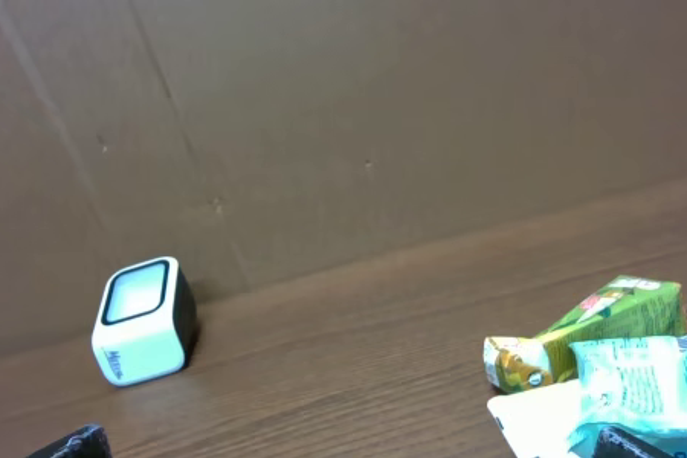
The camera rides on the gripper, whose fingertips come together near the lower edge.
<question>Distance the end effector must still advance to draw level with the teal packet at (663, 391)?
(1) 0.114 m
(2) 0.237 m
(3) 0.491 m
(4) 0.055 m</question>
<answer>1</answer>
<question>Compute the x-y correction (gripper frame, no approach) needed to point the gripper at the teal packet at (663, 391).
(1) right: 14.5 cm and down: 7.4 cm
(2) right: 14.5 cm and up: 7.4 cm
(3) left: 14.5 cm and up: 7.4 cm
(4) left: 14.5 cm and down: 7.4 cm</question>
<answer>1</answer>
